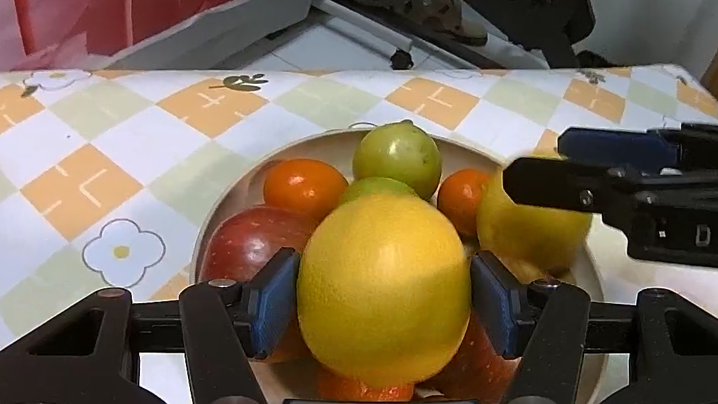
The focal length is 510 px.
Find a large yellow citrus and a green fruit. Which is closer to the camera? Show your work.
Large yellow citrus: pixel (384, 285), depth ~ 12.6 cm
Green fruit: pixel (399, 158), depth ~ 25.0 cm
Comparison: 12.6 < 25.0
Closer to the camera: large yellow citrus
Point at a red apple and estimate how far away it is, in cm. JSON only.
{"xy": [250, 241], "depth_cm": 17.4}
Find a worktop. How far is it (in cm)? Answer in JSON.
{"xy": [20, 171], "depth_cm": 24.2}
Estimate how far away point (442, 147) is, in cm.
29.2
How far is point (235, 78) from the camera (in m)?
0.350
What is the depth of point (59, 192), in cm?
24.0
